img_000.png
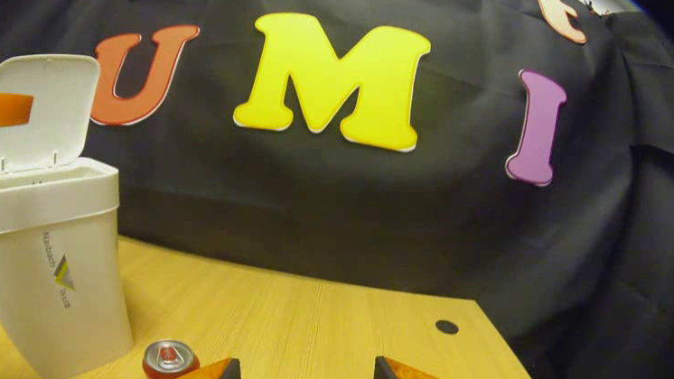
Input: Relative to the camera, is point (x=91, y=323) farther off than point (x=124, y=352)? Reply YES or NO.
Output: NO
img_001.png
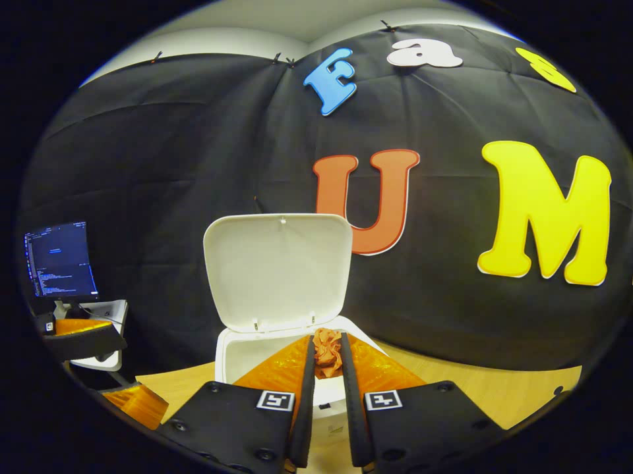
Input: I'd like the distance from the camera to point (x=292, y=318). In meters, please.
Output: 0.304 m
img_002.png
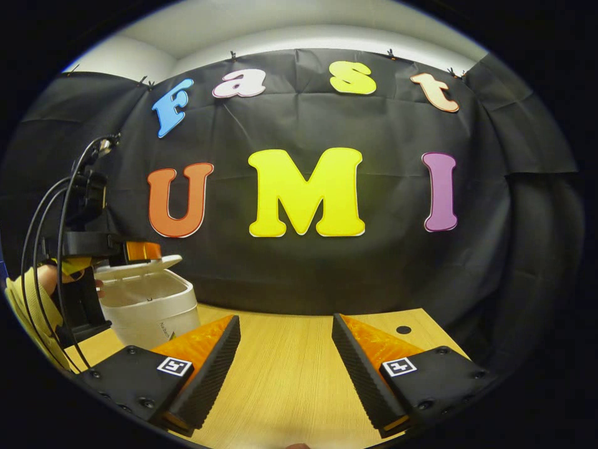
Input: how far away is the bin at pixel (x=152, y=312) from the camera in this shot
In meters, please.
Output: 0.238 m
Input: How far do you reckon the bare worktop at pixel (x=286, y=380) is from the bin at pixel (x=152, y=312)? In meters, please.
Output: 0.353 m
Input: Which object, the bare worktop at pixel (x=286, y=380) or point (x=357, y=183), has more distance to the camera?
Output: Point (x=357, y=183)
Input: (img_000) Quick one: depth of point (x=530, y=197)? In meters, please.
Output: 0.595 m
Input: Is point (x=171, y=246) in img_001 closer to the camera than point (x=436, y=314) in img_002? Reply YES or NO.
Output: NO
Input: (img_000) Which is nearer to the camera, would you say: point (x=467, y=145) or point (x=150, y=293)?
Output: Point (x=150, y=293)
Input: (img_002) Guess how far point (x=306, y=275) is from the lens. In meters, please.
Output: 0.643 m
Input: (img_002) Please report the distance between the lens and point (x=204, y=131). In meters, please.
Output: 0.649 m
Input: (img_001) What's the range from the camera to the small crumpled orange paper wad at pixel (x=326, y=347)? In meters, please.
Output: 0.123 m
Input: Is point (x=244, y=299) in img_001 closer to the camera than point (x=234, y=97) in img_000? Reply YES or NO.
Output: YES
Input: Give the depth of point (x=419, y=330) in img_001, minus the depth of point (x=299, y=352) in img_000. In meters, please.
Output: 0.067 m
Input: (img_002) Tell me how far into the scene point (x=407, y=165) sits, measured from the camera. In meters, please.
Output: 0.587 m
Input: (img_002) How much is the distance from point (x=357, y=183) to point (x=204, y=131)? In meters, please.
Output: 0.623 m
